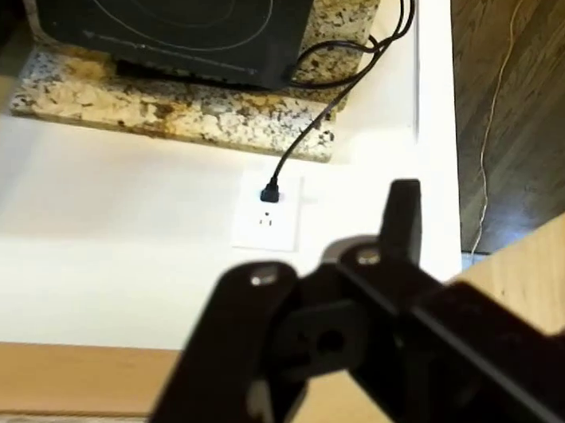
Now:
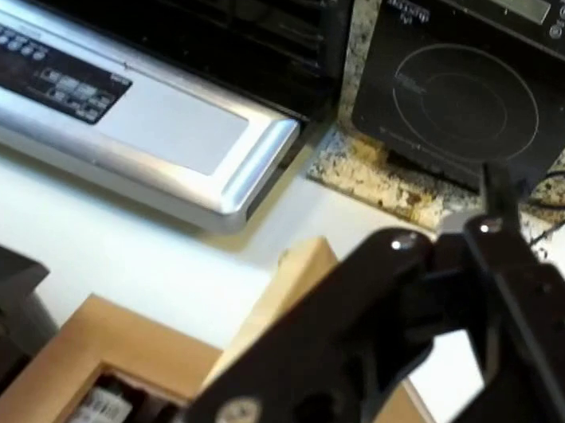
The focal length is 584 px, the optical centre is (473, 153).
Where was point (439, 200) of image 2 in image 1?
[196, 106]
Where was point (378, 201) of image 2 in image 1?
[118, 122]
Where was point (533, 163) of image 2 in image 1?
[282, 37]
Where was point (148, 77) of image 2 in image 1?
out of view
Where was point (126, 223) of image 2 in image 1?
out of view
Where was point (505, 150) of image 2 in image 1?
[246, 29]
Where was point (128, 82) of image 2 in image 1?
out of view
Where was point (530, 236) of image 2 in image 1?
[311, 120]
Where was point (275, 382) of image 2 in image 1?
on the gripper
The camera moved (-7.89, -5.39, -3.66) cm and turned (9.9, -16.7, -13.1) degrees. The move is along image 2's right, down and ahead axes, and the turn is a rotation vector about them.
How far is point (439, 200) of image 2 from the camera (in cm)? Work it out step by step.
Same point in image 1: (196, 106)
Lens distortion: small
With the camera's turn undone = (196, 106) rotated by (-9.9, 16.7, 13.1) degrees = (389, 169)
Parallax in x = 389 − 439 = -50 px
Pixels from centre = 389 − 473 = -84 px
Depth = (focal length × move right − pixels from centre × move ahead) / parallax = (584 × (-7.89) − (-84) × (-3.66)) / (-50) = (-4607.76 − 307.44) / (-50) = -4915.2 / (-50) = 98.3 cm
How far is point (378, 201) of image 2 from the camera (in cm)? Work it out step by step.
Same point in image 1: (118, 122)
Lens distortion: small
With the camera's turn undone = (118, 122) rotated by (-9.9, 16.7, 13.1) degrees = (324, 168)
Parallax in x = 324 − 378 = -54 px
Pixels from centre = 324 − 473 = -149 px
Depth = (focal length × move right − pixels from centre × move ahead) / parallax = (584 × (-7.89) − (-149) × (-3.66)) / (-54) = (-4607.76 − 545.34) / (-54) = -5153.1 / (-54) = 95.4 cm
